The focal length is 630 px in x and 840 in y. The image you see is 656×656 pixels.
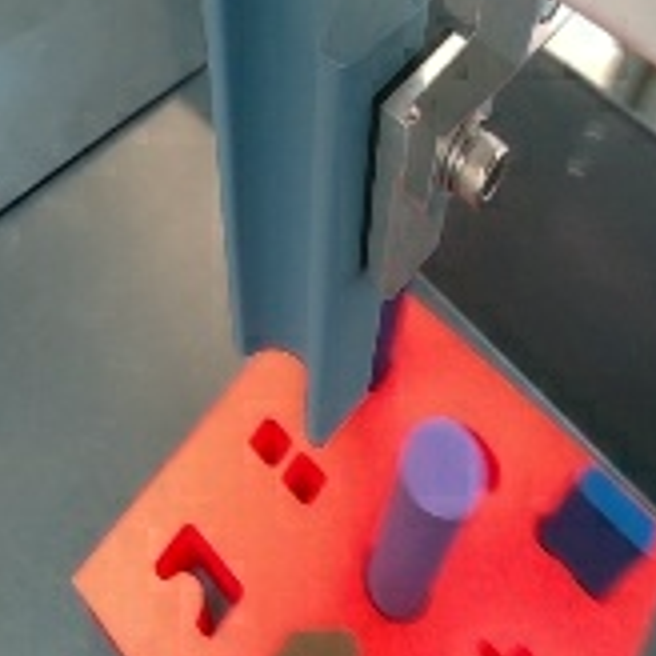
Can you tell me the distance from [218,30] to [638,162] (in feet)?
1.01

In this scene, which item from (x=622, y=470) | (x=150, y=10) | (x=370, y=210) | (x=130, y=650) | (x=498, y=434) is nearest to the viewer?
(x=370, y=210)

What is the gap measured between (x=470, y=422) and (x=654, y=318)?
0.388ft

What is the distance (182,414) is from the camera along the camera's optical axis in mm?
412

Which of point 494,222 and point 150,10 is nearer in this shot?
point 494,222

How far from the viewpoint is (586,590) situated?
0.33 metres

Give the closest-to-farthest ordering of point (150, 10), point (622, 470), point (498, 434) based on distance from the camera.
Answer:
point (498, 434)
point (622, 470)
point (150, 10)

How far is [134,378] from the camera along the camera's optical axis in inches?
16.51

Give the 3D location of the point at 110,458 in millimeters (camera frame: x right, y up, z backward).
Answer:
(-139, -62, -393)

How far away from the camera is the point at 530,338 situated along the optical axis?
0.44 metres

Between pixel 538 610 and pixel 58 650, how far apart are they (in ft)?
0.85

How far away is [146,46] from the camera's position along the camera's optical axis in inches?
20.66

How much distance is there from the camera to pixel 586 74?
0.36 metres

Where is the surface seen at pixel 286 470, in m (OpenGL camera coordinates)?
(-0.024, -0.059, -0.348)

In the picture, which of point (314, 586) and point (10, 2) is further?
point (10, 2)

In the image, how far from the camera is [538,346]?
1.423ft

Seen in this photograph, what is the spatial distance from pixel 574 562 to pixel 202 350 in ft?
0.82

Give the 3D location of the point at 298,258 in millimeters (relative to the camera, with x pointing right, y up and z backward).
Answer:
(-8, 13, -154)

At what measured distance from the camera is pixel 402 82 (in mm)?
114

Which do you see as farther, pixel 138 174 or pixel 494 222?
pixel 138 174

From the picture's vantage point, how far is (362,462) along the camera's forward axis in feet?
1.16

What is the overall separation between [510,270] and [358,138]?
335 millimetres

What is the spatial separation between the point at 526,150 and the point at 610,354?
0.361ft
